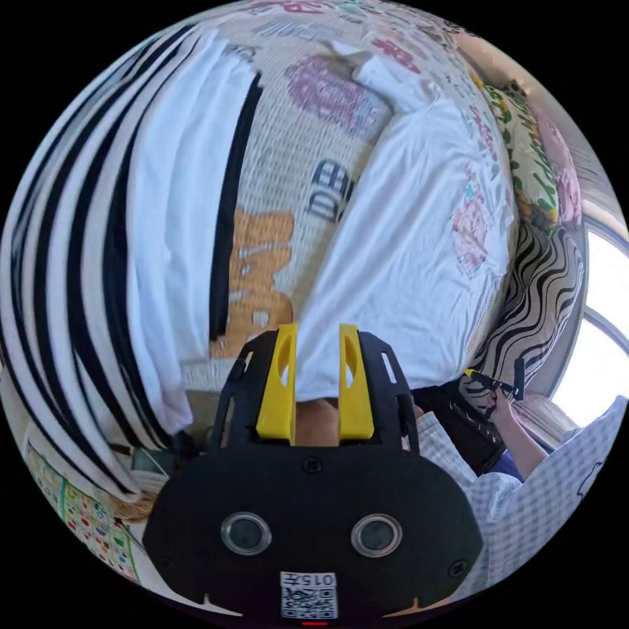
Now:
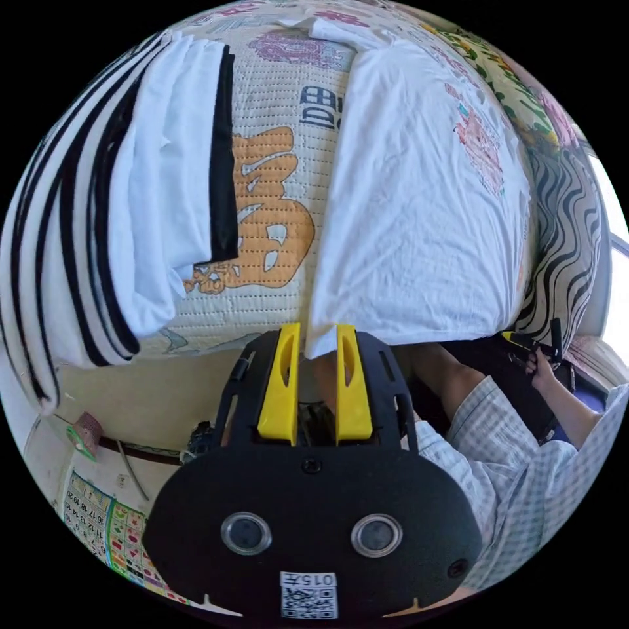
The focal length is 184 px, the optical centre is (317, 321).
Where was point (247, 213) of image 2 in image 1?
[238, 296]
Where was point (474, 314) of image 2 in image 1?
[419, 376]
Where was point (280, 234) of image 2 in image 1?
[262, 320]
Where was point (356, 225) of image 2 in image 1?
[328, 316]
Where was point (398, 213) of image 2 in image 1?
[367, 305]
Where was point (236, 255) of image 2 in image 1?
[223, 333]
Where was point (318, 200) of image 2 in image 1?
[301, 293]
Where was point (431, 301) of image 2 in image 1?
hidden
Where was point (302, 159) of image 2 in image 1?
[296, 253]
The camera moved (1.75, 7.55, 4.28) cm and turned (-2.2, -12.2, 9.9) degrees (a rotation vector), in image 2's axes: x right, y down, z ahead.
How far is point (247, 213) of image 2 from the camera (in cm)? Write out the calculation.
Same point in image 1: (238, 296)
Lens distortion: too large to triangulate
Depth by eye ≈ 14.1 cm
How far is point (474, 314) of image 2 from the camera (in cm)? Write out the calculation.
Same point in image 1: (419, 376)
Lens distortion: too large to triangulate
Depth by eye ≈ 28.4 cm
